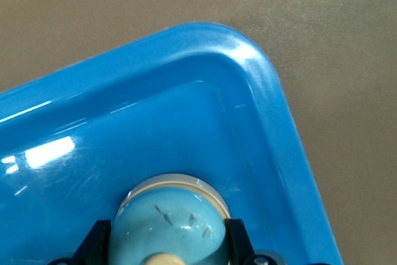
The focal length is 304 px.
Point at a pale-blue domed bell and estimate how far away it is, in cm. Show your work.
Position in the image: (169, 232)
Edge pixels: (109, 241), (227, 241)
Apparent size = 227 - 109 = 118 px
True size ≈ 5.3 cm
Depth = focal length * true size / apparent size = 304 * 5.3 / 118 = 13.7 cm
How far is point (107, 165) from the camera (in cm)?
16.5
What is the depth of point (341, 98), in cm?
16.6
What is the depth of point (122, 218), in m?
0.137
